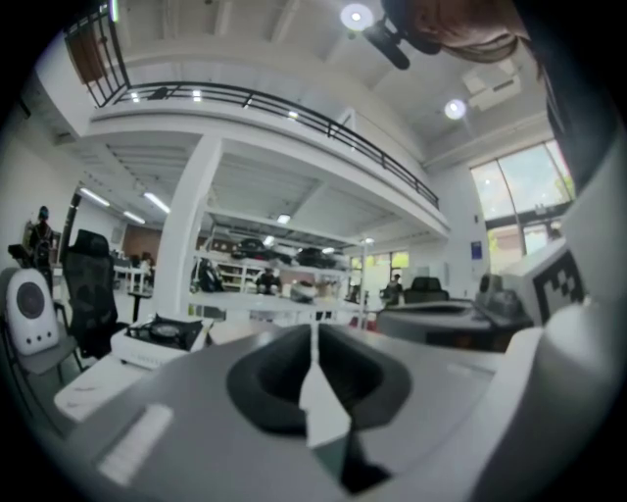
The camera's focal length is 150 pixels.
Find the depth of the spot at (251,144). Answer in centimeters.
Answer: approximately 126 centimeters
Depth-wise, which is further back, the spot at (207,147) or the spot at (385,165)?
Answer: the spot at (385,165)
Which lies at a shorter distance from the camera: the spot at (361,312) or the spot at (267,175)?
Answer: the spot at (361,312)
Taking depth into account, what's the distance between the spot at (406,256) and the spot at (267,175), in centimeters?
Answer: approximately 486 centimeters
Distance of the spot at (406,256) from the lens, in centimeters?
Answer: approximately 465 centimeters
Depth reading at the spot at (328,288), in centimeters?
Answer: approximately 209 centimeters
